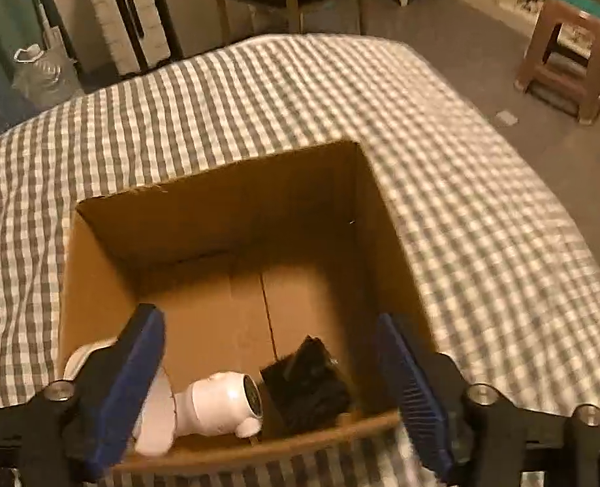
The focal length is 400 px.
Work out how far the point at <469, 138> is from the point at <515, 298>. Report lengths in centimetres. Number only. 19.8
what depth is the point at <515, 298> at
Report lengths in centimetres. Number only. 30.8
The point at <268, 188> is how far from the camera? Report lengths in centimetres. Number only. 29.7
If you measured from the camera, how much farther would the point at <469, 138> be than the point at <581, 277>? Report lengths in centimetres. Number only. 10.5
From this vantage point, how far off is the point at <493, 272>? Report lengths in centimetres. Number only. 32.3
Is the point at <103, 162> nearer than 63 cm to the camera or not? Yes
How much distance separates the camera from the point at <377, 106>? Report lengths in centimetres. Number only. 44.9
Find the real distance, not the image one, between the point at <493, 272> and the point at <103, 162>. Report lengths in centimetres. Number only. 41.9
